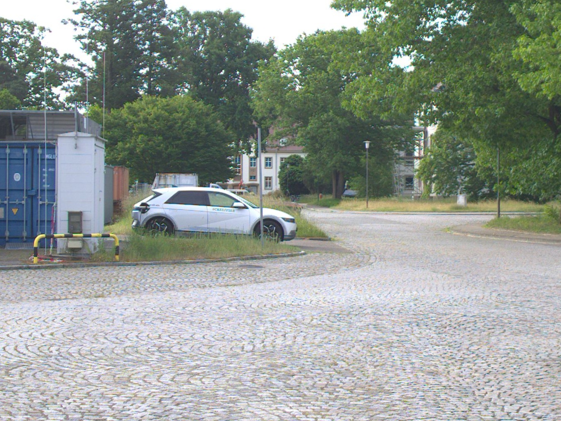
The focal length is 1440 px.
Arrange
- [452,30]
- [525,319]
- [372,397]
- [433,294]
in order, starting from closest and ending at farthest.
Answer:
[372,397] → [525,319] → [433,294] → [452,30]

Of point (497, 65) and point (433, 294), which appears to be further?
point (497, 65)

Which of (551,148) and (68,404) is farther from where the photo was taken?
(551,148)

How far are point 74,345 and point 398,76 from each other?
43787mm

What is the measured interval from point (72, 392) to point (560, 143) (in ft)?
139

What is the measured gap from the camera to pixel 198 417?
1012 centimetres

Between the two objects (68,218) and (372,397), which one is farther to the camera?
(68,218)

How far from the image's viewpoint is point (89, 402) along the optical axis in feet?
34.8

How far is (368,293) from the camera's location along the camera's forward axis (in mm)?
21964

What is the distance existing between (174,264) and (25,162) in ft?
20.1

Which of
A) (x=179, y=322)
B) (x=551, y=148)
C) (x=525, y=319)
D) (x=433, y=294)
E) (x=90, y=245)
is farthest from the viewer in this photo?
(x=551, y=148)

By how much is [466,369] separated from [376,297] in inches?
298

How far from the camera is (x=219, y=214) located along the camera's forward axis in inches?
1554

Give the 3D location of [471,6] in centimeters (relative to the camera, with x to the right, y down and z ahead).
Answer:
(704, -747, 5304)

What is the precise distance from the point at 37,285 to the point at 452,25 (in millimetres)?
30235

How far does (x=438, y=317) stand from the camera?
60.8 ft

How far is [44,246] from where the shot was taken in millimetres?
34523

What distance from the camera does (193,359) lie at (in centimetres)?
1353

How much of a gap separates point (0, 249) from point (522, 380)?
21975mm

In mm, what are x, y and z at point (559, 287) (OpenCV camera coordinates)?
(4589, 1261, 23575)

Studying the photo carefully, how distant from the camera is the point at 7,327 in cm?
1579

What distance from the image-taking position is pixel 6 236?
114 feet

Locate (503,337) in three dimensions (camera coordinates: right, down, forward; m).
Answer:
(2.58, 1.46, 16.61)
